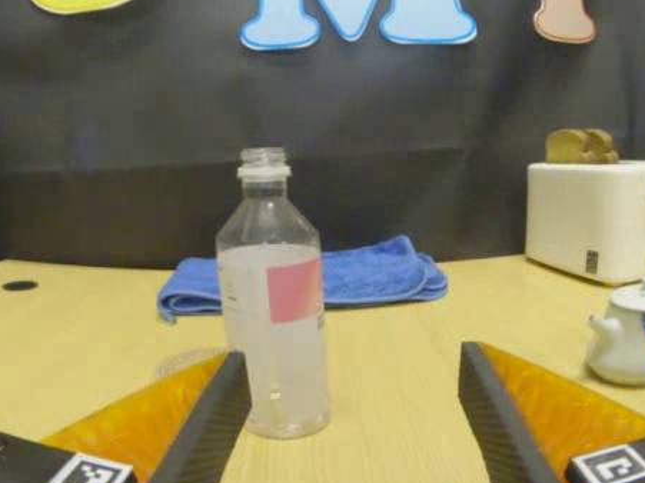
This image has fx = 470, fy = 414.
Looking through the camera, the point at (598, 153) is about 51.3cm away.
Seen from the camera, the point at (476, 85) lies further off than the point at (501, 333) by about 22.9cm.
The estimated distance from the point at (318, 47) to the point at (170, 290) is 44.9cm.
Measured from the camera, the closer of the point at (170, 290) and the point at (318, 47) is the point at (170, 290).
The camera is separated from the point at (558, 222) by 56.7cm.
The point at (419, 30) sits 62.6cm from the camera.
Straight-line distance, the point at (501, 333) to the point at (598, 153): 31.1cm.
